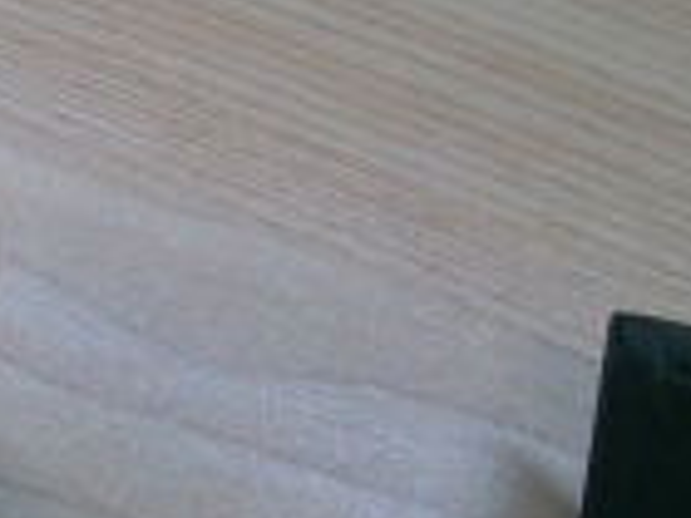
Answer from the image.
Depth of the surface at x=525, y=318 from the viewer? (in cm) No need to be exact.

12 centimeters

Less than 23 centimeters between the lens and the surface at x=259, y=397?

Yep

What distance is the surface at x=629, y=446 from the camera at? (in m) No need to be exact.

0.09 meters

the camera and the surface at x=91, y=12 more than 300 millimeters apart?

Nope

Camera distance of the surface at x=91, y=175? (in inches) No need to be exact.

5 inches

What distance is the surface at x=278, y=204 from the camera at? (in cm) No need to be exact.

13 centimeters

